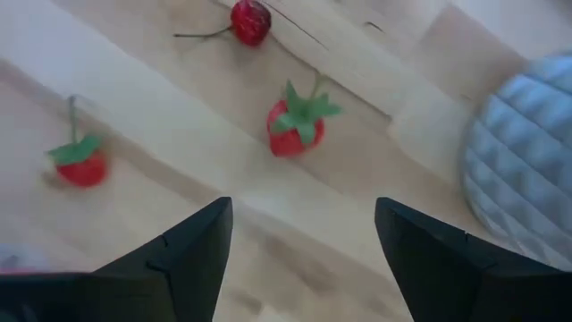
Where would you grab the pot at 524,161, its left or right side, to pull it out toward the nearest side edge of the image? right
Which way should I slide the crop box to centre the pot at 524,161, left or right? right
